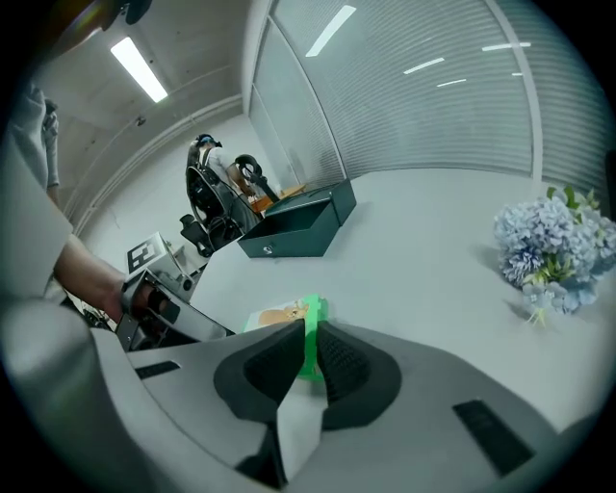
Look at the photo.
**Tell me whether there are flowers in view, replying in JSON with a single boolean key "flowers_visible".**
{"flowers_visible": true}

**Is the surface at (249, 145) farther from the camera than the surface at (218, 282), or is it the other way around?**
The surface at (249, 145).

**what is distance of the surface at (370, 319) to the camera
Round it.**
13cm.

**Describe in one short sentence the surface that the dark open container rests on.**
It rests on a smooth, white tabletop.

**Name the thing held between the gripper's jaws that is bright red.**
The held item is green, not red.

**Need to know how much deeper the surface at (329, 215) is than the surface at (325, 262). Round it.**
5cm.

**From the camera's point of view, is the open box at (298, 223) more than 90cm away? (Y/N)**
N.

